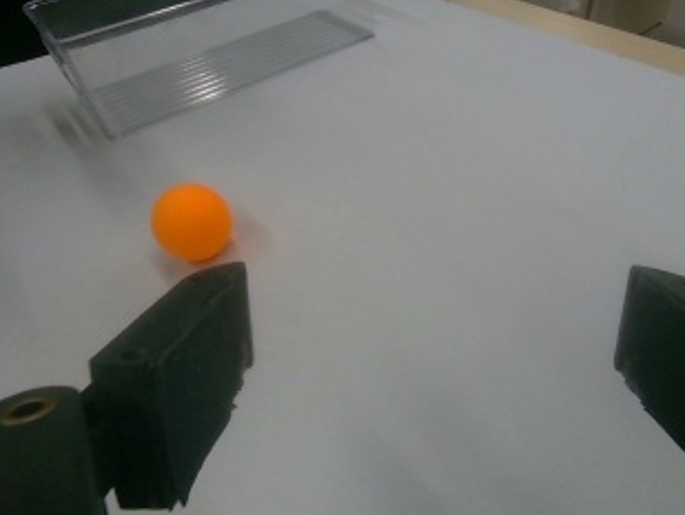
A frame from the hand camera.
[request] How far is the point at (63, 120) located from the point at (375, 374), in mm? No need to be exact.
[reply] approximately 344 mm
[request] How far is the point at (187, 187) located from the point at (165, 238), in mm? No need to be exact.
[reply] approximately 28 mm
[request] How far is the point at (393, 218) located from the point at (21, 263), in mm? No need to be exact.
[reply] approximately 212 mm
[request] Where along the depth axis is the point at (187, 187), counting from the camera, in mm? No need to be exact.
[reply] approximately 254 mm
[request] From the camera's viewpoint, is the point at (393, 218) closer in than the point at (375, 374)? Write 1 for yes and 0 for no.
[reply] 0
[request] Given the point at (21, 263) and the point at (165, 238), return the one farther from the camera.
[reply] the point at (21, 263)
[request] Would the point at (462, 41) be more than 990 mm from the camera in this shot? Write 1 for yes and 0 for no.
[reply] 0
